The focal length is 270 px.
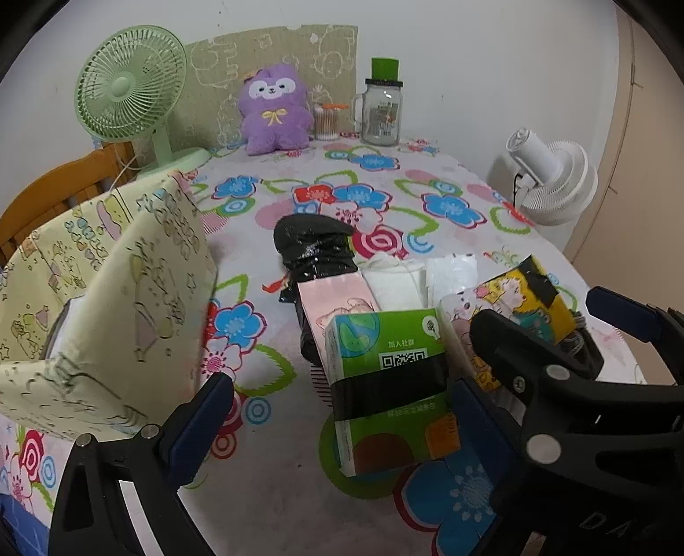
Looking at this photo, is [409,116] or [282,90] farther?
[409,116]

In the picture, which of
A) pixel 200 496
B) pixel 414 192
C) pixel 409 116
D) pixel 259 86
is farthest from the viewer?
pixel 409 116

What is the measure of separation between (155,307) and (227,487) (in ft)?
0.321

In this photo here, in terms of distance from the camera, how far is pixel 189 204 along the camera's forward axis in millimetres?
159

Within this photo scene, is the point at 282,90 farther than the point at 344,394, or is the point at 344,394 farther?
the point at 282,90

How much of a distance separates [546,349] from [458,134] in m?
0.757

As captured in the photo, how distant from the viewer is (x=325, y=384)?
0.147 m

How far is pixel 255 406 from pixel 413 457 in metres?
0.089

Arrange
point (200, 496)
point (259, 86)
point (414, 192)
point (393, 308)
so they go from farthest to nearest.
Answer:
point (259, 86), point (414, 192), point (393, 308), point (200, 496)

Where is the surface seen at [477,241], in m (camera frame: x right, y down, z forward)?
(0.140, -0.040, 0.255)

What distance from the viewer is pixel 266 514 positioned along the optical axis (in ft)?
0.295

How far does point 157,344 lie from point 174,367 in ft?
0.061

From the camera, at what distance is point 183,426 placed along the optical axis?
6.4 cm

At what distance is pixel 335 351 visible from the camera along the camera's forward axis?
0.376 ft

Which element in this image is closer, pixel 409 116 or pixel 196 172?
pixel 196 172

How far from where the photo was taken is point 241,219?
28.0cm

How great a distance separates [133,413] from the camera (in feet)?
0.230

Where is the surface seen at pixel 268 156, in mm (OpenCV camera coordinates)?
(-134, -225, 450)

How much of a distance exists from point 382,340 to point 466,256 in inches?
3.46

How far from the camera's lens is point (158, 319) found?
0.106 m

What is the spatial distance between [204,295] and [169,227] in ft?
0.203

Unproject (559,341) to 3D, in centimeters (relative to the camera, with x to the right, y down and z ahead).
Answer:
(11.4, 3.1, 10.5)

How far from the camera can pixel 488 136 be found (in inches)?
25.03
